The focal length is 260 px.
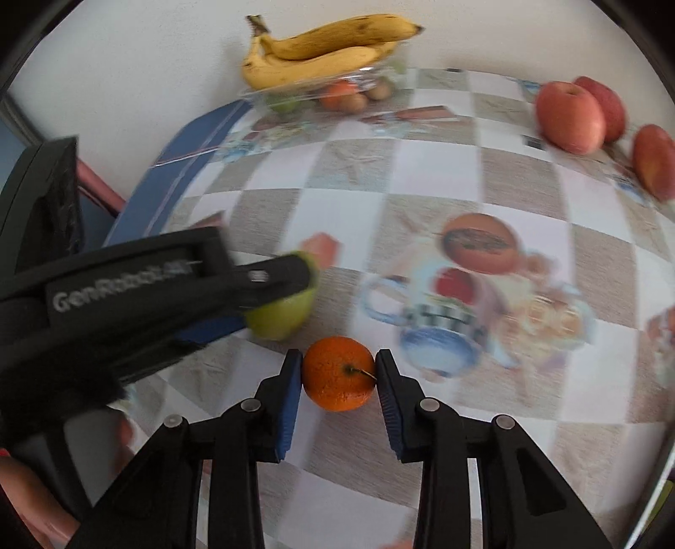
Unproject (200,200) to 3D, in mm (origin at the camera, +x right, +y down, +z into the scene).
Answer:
(-147, -97, 241)

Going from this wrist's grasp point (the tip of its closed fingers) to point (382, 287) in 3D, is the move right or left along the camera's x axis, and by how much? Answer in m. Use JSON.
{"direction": "right", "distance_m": 0.025}

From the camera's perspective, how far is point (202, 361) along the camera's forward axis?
166 millimetres

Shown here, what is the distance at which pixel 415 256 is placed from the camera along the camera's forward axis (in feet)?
0.471

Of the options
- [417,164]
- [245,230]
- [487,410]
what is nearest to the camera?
[487,410]

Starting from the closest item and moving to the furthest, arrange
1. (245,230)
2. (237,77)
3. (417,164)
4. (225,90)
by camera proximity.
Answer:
(417,164), (245,230), (237,77), (225,90)

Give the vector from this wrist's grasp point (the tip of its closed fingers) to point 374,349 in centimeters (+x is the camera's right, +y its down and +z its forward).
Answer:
(1.9, -0.5, 0.5)

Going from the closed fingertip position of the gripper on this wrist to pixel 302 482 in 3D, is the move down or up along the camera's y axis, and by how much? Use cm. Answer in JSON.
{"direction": "down", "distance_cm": 7.1}

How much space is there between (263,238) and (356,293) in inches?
3.36

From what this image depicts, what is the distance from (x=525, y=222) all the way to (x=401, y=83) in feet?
0.713

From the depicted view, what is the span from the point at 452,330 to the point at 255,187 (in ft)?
0.640

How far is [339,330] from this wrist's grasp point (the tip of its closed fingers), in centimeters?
2.0

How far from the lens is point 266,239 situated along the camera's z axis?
184 millimetres

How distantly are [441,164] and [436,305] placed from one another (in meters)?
0.104

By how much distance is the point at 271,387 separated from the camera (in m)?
0.088

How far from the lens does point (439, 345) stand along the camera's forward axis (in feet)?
0.405

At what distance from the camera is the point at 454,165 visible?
15.6 centimetres

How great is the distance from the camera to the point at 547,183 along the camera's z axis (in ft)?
0.413

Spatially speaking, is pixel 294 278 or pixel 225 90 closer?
pixel 294 278

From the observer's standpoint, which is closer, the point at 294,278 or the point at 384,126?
the point at 294,278

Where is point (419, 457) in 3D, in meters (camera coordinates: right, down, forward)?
(0.025, 0.051, 0.064)

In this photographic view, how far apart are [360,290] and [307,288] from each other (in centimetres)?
3.6

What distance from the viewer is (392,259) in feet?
0.485

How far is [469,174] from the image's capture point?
0.490 ft

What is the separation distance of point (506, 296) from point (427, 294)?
0.045 meters

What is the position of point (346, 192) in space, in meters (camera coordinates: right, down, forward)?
(0.007, -0.069, 0.176)

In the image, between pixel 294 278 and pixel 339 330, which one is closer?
pixel 294 278
